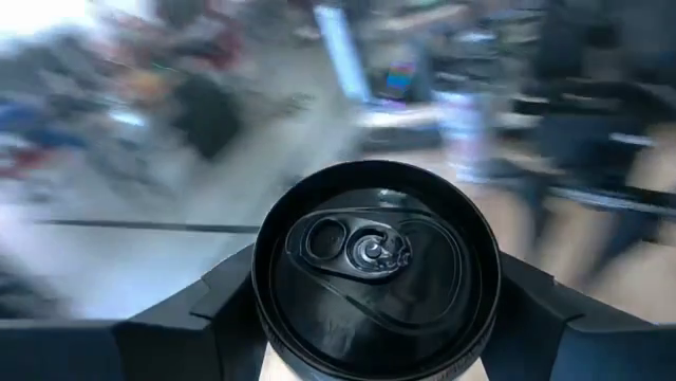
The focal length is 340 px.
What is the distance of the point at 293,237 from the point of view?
87 mm

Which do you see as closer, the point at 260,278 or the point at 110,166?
the point at 260,278

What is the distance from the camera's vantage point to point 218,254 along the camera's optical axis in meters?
2.414

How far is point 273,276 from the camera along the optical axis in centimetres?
8.2

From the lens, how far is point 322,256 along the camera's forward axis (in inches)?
3.25

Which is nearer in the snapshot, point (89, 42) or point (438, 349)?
point (438, 349)

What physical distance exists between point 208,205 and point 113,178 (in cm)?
130.5

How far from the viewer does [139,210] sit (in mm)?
3526

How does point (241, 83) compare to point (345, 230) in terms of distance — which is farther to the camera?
point (241, 83)

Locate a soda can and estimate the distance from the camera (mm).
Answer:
(376, 269), 80 mm

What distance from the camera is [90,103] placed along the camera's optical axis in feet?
10.993

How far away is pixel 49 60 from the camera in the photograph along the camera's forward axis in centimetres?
314.5

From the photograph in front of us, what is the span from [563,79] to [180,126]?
158.02 inches

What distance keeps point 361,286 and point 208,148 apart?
4.151 meters

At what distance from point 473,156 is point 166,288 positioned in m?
2.386

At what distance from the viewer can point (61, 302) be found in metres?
2.593

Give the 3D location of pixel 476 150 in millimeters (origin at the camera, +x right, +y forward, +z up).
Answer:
(199, 499, 62)

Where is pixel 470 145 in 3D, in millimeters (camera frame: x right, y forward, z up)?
(189, 497, 70)
